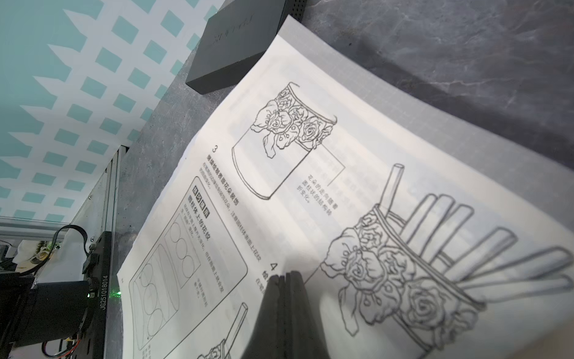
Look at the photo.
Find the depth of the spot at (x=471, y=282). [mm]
I'd estimate 70 millimetres.
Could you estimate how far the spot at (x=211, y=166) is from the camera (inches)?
5.9 inches, roughly.
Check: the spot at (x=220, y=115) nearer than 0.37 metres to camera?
Yes
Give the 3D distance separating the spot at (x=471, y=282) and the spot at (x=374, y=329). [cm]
Close to 3.7 centimetres.
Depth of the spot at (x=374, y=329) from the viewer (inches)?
3.2 inches or so.
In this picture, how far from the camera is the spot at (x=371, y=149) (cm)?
Around 9.6 centimetres.
